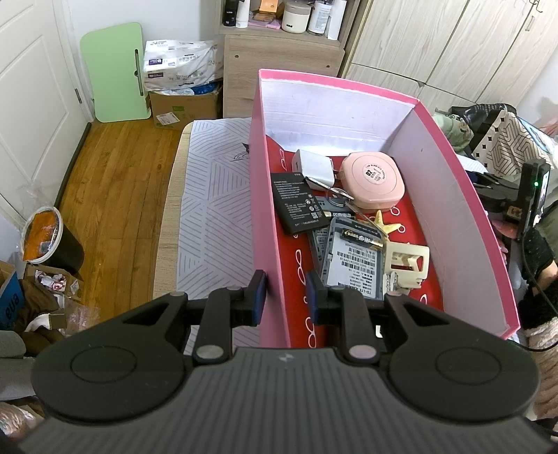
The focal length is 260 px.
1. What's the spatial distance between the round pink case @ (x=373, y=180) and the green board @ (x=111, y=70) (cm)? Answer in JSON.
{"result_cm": 144.6}
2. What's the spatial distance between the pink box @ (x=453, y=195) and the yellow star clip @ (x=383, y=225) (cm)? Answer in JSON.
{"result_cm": 8.8}
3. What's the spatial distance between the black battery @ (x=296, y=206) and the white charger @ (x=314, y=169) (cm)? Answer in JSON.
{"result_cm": 6.0}
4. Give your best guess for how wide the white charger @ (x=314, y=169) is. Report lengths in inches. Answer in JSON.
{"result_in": 1.9}
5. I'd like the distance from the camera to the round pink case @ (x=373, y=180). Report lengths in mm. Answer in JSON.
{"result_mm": 286}
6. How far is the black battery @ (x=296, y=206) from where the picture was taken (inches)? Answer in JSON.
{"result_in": 9.6}
